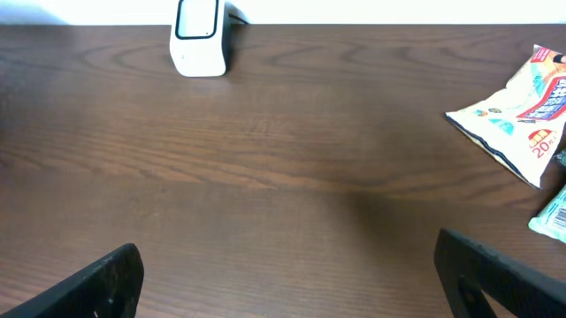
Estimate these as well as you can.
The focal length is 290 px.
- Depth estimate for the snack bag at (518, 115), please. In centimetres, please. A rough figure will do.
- approx. 37 centimetres
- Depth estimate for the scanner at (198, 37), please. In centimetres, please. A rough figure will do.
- approx. 46 centimetres
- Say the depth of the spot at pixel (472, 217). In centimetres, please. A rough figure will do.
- approx. 35 centimetres
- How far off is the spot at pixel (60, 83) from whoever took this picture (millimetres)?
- approx. 540 millimetres
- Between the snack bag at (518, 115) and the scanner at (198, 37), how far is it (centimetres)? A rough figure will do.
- approx. 47 centimetres
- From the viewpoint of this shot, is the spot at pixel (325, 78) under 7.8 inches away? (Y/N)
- N
